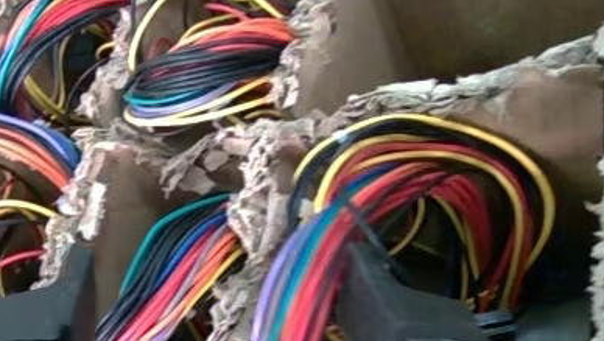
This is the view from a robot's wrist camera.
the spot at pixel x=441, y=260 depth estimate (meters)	0.253
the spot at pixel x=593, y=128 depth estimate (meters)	0.211
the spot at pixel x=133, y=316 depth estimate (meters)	0.198
